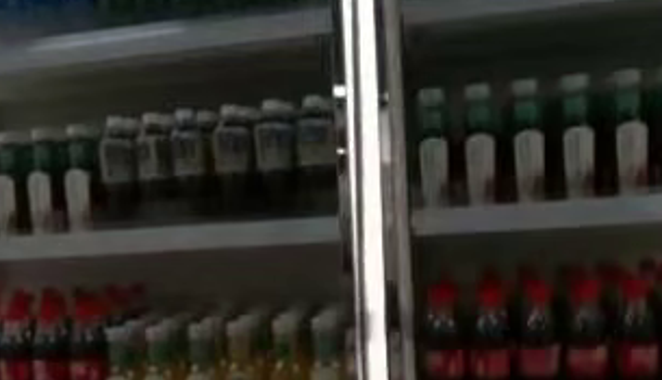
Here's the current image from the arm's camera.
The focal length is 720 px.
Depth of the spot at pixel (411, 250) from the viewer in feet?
~3.6 feet
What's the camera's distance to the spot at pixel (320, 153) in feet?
~4.0 feet
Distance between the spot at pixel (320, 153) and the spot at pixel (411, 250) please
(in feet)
~0.8 feet
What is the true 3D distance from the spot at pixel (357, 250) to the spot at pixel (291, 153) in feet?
~0.9 feet
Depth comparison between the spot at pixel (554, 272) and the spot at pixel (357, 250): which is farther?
the spot at pixel (554, 272)
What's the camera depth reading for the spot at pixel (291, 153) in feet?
~4.0 feet
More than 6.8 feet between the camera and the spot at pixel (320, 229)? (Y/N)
N
